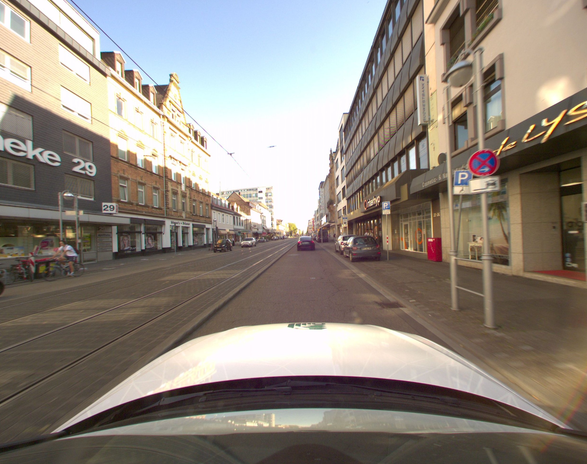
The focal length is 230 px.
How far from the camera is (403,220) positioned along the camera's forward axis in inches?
718

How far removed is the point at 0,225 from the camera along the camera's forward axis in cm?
1593

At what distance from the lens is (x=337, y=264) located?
12104mm

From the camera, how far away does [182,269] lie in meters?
12.0

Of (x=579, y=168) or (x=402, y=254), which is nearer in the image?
(x=579, y=168)

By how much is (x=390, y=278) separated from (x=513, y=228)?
153 inches

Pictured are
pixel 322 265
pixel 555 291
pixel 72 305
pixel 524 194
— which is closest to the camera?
pixel 555 291

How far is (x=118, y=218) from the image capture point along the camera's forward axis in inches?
764

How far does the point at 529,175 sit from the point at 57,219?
2284 cm

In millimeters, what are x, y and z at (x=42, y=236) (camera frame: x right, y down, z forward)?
(-19180, 340, 18622)

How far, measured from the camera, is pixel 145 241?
26662mm

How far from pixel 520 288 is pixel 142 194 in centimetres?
2945

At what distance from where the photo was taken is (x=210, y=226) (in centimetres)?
4139

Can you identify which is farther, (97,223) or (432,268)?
(97,223)

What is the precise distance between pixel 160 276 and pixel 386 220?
16.3 meters

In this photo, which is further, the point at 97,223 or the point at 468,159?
the point at 97,223

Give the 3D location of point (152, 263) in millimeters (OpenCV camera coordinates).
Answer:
(-10352, 2310, 17500)

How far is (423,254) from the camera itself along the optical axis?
1423cm

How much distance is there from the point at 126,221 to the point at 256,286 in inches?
730

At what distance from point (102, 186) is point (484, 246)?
26.0 m

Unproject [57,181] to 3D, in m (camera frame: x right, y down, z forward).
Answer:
(-15.93, -3.37, 16.44)

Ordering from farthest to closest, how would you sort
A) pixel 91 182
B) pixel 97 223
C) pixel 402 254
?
pixel 91 182, pixel 97 223, pixel 402 254

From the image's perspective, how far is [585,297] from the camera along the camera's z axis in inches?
170
